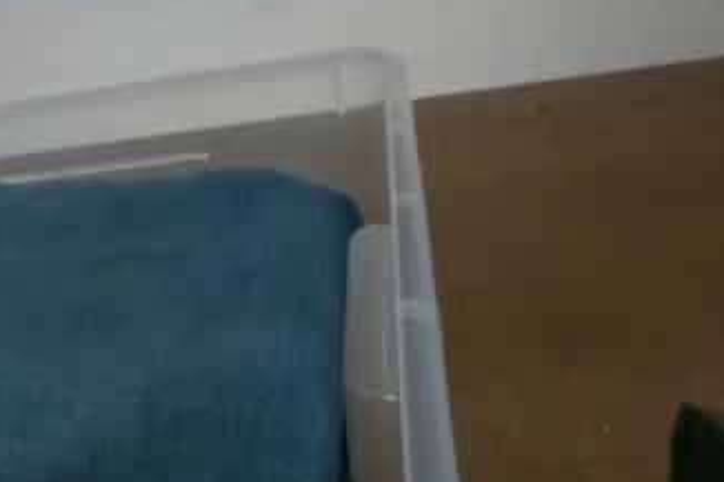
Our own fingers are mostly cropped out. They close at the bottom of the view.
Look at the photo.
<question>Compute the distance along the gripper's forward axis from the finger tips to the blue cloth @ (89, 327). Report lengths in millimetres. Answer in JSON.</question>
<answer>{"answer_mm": 133}</answer>
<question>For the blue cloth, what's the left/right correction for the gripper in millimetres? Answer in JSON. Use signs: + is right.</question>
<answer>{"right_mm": -62}</answer>
